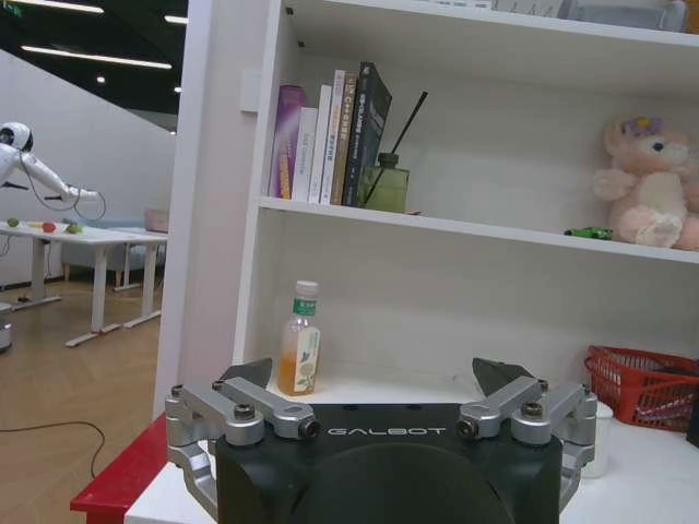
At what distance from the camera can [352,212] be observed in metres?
0.742

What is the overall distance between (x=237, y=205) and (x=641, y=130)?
2.871 feet

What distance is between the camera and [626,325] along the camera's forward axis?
0.981m

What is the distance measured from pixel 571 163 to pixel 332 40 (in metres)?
0.576

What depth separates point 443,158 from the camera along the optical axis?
95.5 cm

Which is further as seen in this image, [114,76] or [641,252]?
[114,76]

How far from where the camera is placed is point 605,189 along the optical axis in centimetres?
85.0

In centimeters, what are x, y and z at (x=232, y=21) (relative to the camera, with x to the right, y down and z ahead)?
(-26.8, -55.4, 95.4)

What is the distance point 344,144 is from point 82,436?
6.320 ft

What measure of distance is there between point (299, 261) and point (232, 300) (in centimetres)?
19.0

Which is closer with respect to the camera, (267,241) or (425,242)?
(267,241)

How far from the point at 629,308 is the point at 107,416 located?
2251 millimetres

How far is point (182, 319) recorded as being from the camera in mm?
1019

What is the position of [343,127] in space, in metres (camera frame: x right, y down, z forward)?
(-0.015, -0.254, 0.771)

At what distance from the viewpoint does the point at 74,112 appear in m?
4.407

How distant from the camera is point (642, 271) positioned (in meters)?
0.968

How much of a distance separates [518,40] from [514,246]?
418 mm

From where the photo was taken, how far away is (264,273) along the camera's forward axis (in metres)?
0.859

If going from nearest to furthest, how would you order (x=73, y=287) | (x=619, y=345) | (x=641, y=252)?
1. (x=641, y=252)
2. (x=619, y=345)
3. (x=73, y=287)

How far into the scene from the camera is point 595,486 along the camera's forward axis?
1.974 ft

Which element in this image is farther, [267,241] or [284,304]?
[284,304]

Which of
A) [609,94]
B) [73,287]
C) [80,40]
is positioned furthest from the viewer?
[80,40]

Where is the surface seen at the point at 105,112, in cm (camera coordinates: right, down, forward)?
(-276.9, -175.0, 478.9)
